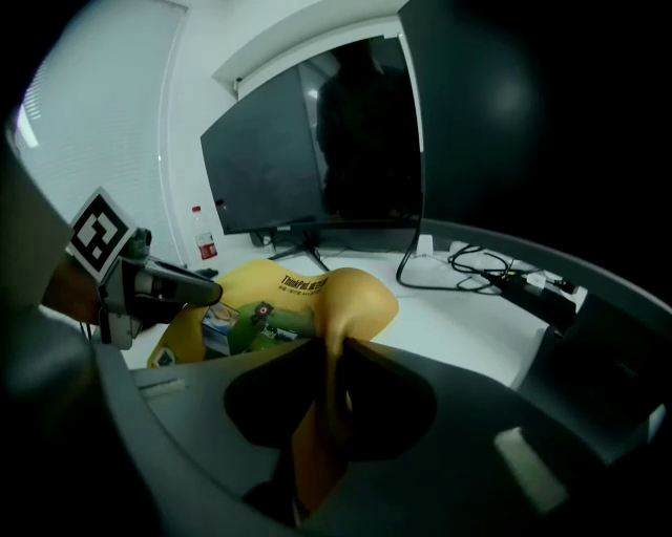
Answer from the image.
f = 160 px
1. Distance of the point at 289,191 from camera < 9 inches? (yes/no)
no
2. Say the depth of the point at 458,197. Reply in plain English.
From the viewpoint of this photo, the point at 458,197 is 4.6 inches away.
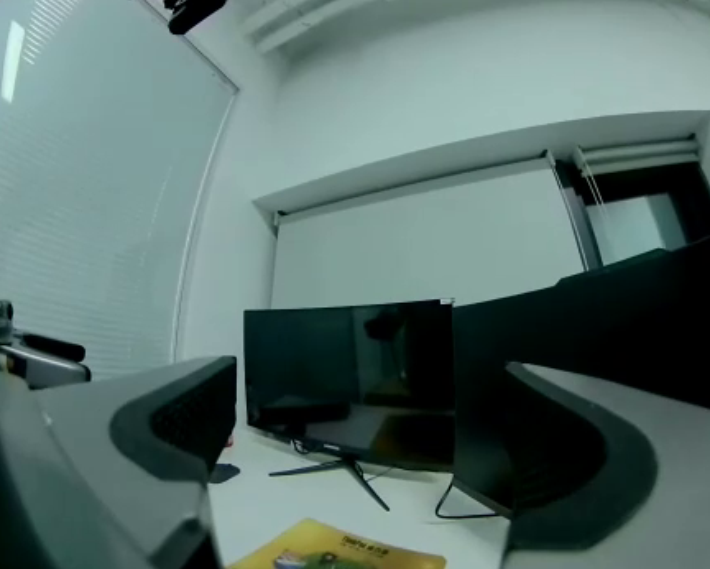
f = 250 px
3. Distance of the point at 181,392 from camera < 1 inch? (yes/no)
no
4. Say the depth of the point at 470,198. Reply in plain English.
From the viewpoint of this photo, the point at 470,198 is 32.9 inches away.
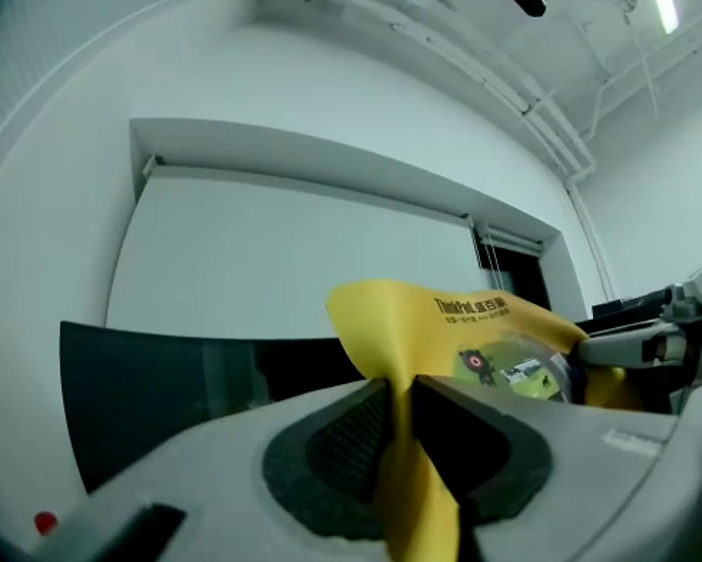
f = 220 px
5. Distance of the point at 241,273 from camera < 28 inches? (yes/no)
yes
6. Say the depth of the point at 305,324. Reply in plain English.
From the viewpoint of this photo, the point at 305,324 is 22.1 inches away.
